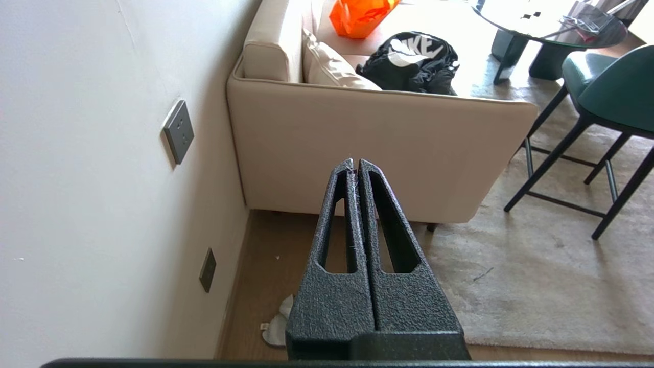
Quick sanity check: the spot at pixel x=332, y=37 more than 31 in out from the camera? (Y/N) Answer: Y.
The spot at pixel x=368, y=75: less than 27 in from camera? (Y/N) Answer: N.
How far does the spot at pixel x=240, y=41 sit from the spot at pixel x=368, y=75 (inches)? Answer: About 19.8 in.
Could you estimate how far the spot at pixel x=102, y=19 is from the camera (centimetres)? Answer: About 36.1 cm.
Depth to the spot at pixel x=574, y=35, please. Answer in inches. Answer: About 72.9 in.
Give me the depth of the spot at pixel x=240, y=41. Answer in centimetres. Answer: About 93.5 cm.
